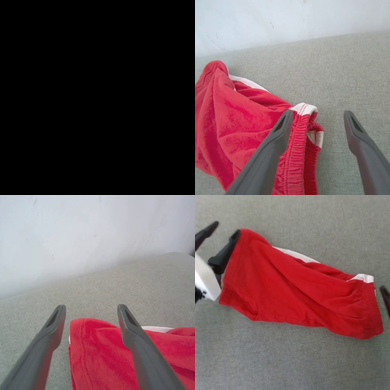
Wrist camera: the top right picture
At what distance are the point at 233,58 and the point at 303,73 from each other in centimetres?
22.7

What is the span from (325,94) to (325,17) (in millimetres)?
307

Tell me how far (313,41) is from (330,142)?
0.818ft

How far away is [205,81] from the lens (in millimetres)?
328

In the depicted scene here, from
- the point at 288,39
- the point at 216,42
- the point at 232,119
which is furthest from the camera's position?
the point at 216,42

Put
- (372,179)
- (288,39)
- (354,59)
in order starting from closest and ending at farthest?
(372,179) < (354,59) < (288,39)

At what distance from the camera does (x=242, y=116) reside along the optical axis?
197mm

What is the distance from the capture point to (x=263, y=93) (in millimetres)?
235

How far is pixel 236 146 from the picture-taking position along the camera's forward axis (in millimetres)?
169

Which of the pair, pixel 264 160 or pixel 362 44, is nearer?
pixel 264 160

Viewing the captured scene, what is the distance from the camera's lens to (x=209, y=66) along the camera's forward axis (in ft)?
1.115

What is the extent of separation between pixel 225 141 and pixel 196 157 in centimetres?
5.8

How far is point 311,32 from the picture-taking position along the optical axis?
0.446 m

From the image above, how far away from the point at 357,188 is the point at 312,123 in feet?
0.283

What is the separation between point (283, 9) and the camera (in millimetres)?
414

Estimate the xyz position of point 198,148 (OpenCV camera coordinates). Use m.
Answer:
(-0.126, 0.070, 0.197)

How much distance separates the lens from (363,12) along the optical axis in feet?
1.156

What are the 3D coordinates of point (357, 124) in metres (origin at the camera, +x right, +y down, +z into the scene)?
(0.044, 0.018, 0.083)

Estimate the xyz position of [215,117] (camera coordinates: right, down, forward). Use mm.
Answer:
(-107, 29, 207)

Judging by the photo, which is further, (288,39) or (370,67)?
(288,39)

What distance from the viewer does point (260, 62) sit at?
32.2 centimetres

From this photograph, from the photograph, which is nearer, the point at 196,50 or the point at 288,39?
the point at 288,39
